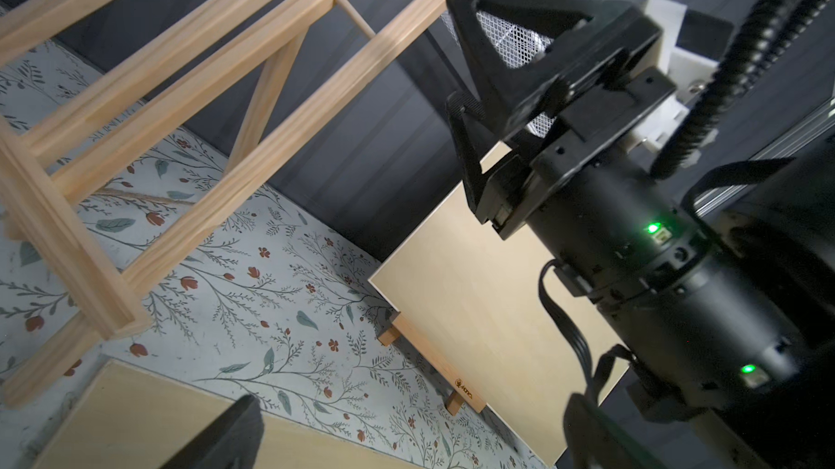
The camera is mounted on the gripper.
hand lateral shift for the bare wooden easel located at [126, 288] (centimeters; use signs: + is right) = -15.8
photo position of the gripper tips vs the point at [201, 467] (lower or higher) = higher
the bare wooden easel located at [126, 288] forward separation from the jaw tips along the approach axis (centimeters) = 7.8
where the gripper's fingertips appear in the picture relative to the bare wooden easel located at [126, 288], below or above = below
